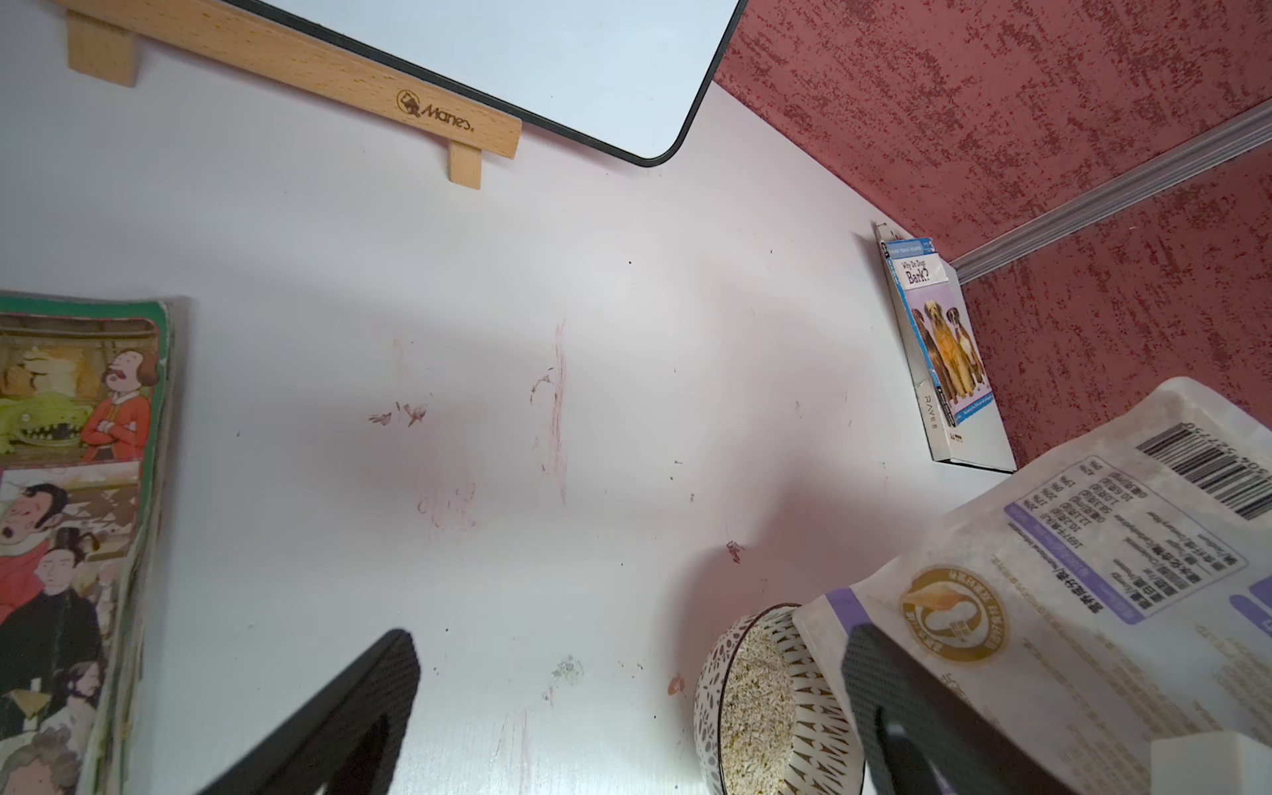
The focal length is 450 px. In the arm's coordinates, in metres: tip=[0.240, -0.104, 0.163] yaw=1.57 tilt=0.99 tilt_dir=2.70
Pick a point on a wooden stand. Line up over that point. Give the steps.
Wooden stand: at (209, 28)
Spot straight below the gripper: (456, 615)
Offset right in the picture ≈ -0.139 m
Offset up in the picture ≈ 0.209 m
Picture right, in the arm's axes = (cos(yaw), sin(yaw)) = (cos(1.57), sin(1.57)) = (0.001, 1.000)
Picture up, in the arm's axes = (-sin(yaw), cos(yaw)) = (-1.000, 0.001)
Move = offset right × picture right + offset up × picture up = -0.139 × (0.001, 1.000) + 0.209 × (-1.000, 0.001) = (-0.209, -0.139) m
New position = tip + move = (0.240, -0.104) + (-0.209, -0.139) = (0.031, -0.243) m
Distance to move = √((-0.209)² + (-0.139)²) = 0.251 m
Lined up already (within 0.02 m)? 0.251 ≥ 0.02, so no
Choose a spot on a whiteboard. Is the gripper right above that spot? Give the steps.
Whiteboard: at (603, 70)
Spot straight below the gripper: (456, 615)
Offset right in the picture ≈ 0.023 m
Offset up in the picture ≈ 0.273 m
Picture right, in the arm's axes = (cos(yaw), sin(yaw)) = (cos(1.57), sin(1.57)) = (0.001, 1.000)
Picture up, in the arm's axes = (-sin(yaw), cos(yaw)) = (-1.000, 0.001)
Move = offset right × picture right + offset up × picture up = 0.023 × (0.001, 1.000) + 0.273 × (-1.000, 0.001) = (-0.273, 0.023) m
New position = tip + move = (0.240, -0.104) + (-0.273, 0.023) = (-0.033, -0.081) m
Distance to move = √((-0.273)² + 0.023²) = 0.274 m
Lined up (within 0.02 m)? 0.274 ≥ 0.02, so no
